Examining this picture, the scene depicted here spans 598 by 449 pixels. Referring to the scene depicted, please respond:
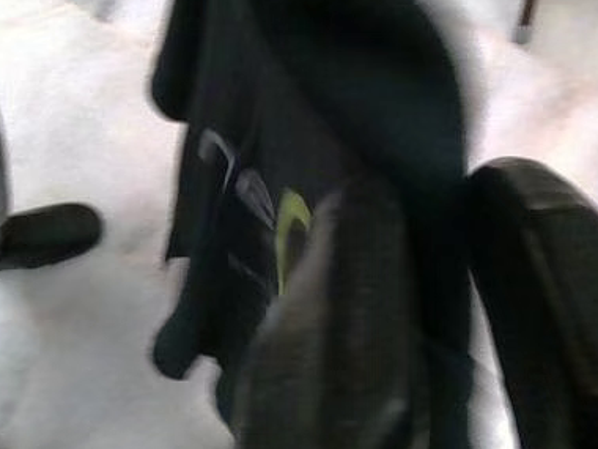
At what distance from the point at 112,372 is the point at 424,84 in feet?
2.356

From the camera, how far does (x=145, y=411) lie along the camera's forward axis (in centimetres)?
74.4

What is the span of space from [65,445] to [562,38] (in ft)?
2.986

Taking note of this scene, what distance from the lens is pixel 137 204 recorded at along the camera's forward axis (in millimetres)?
807

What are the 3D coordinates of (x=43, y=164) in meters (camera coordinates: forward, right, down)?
(0.800, -0.316, -0.075)

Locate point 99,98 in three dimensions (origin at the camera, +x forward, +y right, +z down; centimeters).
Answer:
(84.0, -26.1, -16.7)

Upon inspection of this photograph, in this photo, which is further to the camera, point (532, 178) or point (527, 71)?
point (527, 71)

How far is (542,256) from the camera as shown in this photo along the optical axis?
68 millimetres

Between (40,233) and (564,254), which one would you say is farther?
(40,233)

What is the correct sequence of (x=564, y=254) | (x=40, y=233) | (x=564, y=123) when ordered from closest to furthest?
(x=564, y=254), (x=40, y=233), (x=564, y=123)

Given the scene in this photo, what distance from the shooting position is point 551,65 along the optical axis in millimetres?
968

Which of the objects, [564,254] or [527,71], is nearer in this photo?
[564,254]

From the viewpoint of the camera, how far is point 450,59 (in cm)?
9.3

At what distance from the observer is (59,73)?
0.839m

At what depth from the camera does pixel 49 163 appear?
802 mm

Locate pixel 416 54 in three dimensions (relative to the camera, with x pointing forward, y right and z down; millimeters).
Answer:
(93, 18, -26)

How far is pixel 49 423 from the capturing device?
0.720m

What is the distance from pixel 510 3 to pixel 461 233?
39.98 inches

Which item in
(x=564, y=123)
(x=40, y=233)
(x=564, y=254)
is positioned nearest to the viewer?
(x=564, y=254)

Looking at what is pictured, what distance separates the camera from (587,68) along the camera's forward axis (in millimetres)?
981

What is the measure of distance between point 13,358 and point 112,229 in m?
0.178
